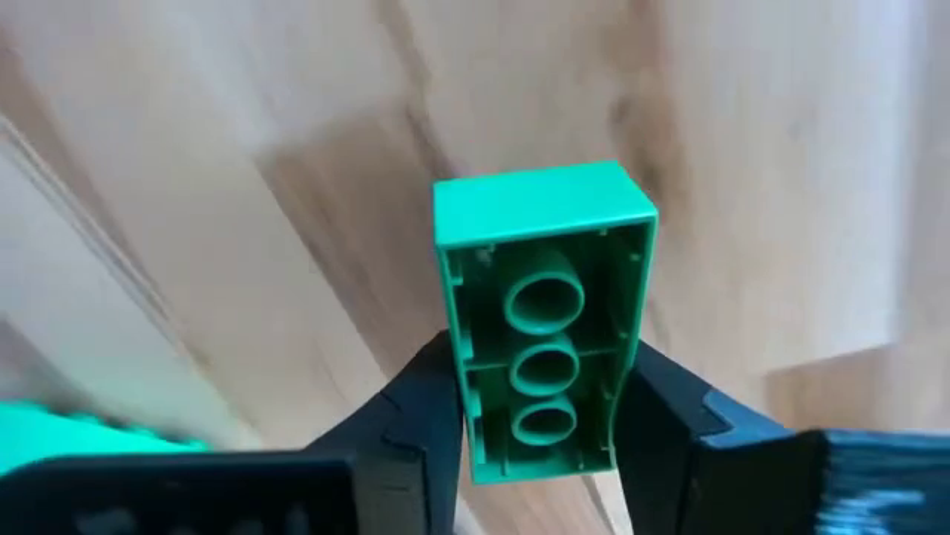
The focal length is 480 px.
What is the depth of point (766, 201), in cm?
11.0
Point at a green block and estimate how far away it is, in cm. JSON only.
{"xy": [545, 231], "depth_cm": 6.8}
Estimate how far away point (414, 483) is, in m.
0.061
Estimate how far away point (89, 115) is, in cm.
10.1
